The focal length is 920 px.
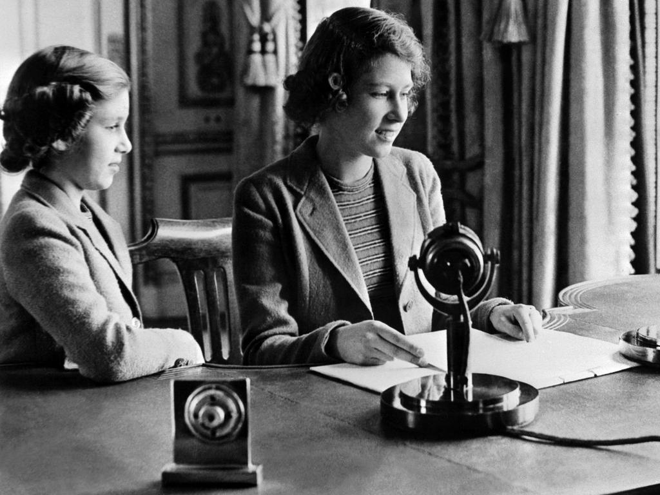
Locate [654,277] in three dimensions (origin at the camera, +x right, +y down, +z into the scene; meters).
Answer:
(0.85, 0.08, 2.42)

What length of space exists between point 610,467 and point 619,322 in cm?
89

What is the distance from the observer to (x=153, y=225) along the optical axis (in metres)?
2.12

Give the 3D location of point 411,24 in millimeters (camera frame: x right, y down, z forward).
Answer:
(341, -930, 3840)

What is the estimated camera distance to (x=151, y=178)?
4828mm

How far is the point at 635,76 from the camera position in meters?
2.99

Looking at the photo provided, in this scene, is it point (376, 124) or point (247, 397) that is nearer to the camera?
point (247, 397)

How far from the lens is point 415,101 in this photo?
7.98 feet

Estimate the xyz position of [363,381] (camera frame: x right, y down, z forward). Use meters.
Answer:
(0.05, 0.21, 1.48)

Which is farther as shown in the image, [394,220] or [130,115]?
[130,115]

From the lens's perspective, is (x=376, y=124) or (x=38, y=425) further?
(x=376, y=124)

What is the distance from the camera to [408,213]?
7.13 feet

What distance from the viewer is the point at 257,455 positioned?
3.75ft

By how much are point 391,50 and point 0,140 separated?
72.3 inches

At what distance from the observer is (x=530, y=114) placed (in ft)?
10.6

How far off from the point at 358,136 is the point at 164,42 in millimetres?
3023

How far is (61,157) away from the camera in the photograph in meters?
1.73

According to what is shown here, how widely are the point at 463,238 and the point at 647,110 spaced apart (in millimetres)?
1959

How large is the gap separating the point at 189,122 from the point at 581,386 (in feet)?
12.2

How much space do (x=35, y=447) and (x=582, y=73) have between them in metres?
2.31

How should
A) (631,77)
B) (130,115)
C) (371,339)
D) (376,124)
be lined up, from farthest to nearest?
(130,115), (631,77), (376,124), (371,339)

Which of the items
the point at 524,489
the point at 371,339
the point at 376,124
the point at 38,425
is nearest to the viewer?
the point at 524,489

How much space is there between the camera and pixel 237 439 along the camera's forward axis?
108 cm
